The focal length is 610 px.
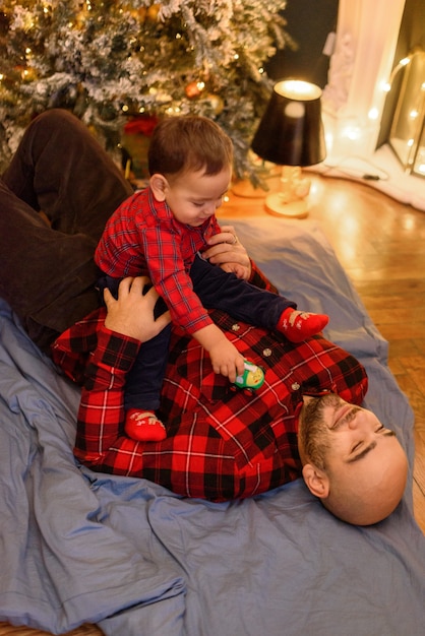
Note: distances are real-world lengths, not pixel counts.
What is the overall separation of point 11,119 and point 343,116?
1.64 m

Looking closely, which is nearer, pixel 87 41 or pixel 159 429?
pixel 159 429

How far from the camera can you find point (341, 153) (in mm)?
3182

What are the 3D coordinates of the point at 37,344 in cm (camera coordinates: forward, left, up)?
(171, 49, -8)

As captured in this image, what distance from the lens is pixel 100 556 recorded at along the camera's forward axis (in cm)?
130

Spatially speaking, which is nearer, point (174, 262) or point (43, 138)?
point (174, 262)

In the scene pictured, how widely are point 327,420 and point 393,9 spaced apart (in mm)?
2193

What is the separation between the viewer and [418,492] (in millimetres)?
1666

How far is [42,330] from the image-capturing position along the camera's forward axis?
1662 millimetres

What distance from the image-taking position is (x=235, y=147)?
262 cm

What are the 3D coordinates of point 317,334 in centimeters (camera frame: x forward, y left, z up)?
(172, -30, -5)

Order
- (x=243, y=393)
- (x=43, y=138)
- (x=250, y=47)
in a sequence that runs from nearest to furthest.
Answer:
1. (x=243, y=393)
2. (x=43, y=138)
3. (x=250, y=47)

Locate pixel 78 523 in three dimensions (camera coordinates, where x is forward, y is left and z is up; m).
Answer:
(1.33, 0.29, -0.45)

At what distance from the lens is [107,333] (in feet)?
4.81

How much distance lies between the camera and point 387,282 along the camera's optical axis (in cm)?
248

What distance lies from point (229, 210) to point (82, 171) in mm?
1071

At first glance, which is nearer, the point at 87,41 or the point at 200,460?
the point at 200,460

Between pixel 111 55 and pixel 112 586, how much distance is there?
181cm

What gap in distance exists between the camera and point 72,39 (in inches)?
83.5

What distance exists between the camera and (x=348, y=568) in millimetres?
1363

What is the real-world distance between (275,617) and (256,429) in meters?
0.41

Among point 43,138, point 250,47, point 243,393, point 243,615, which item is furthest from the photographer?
point 250,47

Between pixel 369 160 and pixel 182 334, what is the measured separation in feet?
6.42
